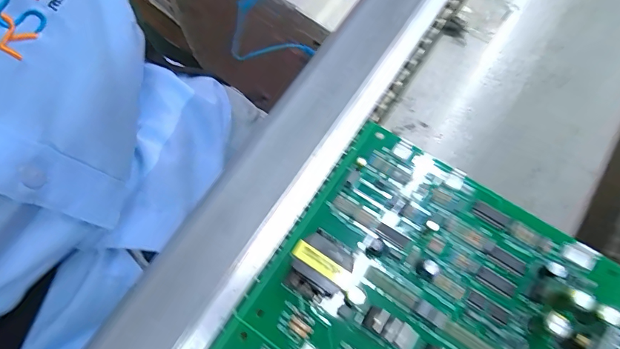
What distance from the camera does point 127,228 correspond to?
0.289m

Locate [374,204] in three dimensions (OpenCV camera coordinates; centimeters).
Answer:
(3.5, 1.6, 23.3)

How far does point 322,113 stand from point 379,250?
82mm

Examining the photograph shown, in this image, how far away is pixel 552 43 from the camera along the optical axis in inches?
15.55

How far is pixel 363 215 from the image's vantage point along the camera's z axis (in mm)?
230

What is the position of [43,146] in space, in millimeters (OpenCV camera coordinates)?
(-131, -14, 201)

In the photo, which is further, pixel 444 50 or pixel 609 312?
pixel 444 50

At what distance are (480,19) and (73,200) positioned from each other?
0.379 metres

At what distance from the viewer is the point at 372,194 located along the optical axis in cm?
23.6

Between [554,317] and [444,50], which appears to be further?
[444,50]

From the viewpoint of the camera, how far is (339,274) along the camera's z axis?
0.202 m

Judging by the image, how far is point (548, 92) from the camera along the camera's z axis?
378 mm

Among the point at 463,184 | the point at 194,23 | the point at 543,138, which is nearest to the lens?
the point at 463,184

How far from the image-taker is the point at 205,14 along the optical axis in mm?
762

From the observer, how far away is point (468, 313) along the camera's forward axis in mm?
215

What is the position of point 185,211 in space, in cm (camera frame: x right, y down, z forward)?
(-9.1, 2.7, 30.3)

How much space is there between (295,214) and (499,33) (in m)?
0.291

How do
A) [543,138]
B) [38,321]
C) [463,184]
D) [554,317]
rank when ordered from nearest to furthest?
[554,317]
[463,184]
[38,321]
[543,138]

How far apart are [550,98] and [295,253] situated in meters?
0.297

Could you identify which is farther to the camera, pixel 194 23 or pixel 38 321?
pixel 194 23

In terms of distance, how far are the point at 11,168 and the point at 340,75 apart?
0.176m

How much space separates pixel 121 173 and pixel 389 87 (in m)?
0.169

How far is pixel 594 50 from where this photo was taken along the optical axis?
0.392m
